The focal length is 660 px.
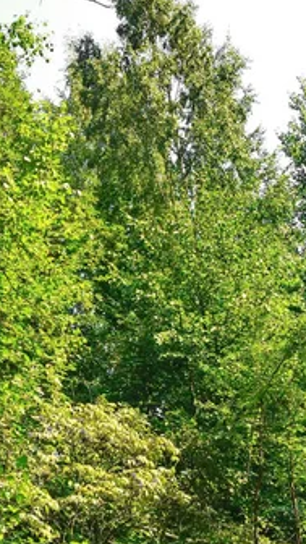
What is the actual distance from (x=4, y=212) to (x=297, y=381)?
3.95 metres

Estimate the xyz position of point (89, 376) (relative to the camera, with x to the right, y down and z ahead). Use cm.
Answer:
(-110, 182, 1147)

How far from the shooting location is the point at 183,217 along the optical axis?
13.0 m

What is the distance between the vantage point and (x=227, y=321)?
10.7 meters

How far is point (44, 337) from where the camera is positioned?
8708 mm

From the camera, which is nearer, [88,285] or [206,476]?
[206,476]

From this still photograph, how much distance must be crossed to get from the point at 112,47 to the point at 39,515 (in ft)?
49.2

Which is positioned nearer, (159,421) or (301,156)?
(159,421)

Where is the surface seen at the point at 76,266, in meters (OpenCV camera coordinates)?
(-1.27, -0.09, 11.07)

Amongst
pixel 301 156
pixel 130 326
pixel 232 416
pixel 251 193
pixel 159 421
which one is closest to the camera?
pixel 232 416

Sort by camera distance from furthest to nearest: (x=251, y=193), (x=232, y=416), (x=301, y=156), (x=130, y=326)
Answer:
(x=301, y=156) → (x=251, y=193) → (x=130, y=326) → (x=232, y=416)

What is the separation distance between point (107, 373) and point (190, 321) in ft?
5.87

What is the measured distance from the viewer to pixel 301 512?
8.56 meters

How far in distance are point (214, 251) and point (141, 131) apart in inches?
213

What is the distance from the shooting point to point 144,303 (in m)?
12.1

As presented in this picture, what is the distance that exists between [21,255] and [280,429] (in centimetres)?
362

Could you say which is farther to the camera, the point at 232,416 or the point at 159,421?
the point at 159,421

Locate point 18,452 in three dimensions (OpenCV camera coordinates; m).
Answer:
(-0.99, 1.32, 4.74)

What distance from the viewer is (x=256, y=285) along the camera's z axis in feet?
32.7

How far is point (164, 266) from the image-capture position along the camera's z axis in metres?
12.7

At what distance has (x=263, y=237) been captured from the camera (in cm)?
1307

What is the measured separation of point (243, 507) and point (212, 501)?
0.43m

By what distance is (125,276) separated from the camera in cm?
1365
